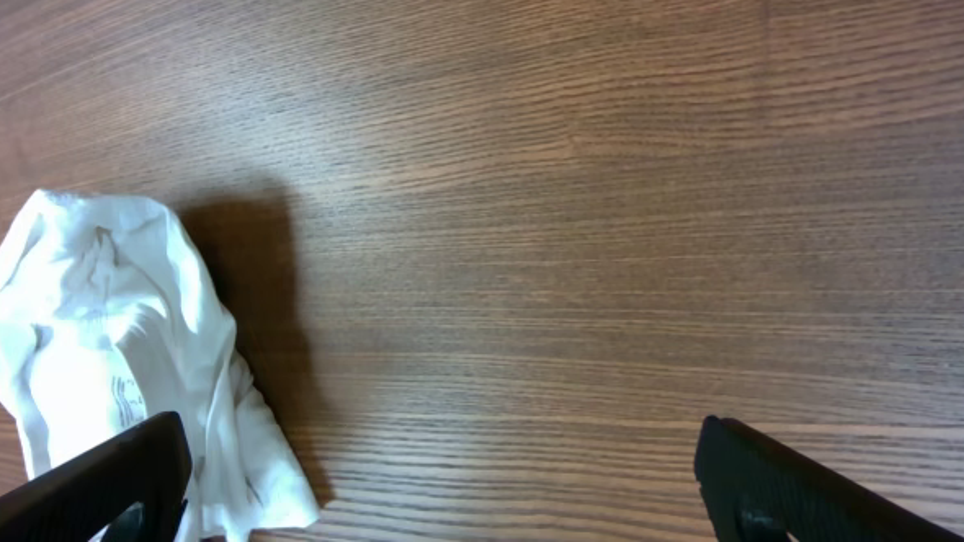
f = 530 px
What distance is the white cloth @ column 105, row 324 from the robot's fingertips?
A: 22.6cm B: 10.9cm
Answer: A
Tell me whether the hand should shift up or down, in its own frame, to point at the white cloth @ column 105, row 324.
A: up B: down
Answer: B
